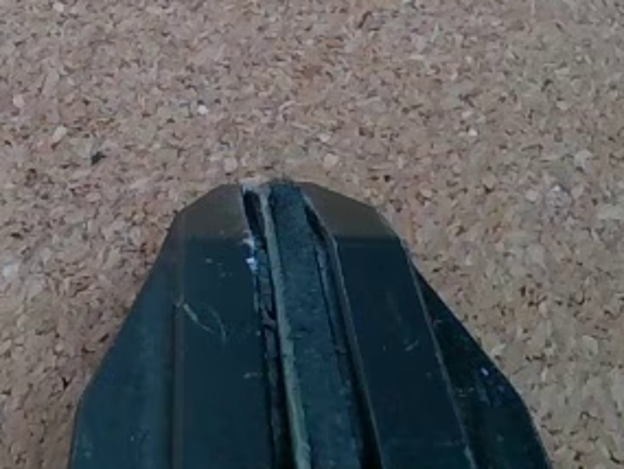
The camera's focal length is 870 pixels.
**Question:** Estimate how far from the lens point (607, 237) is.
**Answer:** around 11.8 cm

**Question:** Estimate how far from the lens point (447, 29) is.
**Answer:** around 13.5 cm

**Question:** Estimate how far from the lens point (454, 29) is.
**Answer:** around 13.5 cm

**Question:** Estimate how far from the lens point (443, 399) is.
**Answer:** around 6.7 cm

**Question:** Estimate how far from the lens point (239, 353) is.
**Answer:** around 6.8 cm

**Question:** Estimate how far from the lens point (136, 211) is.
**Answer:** around 11.0 cm

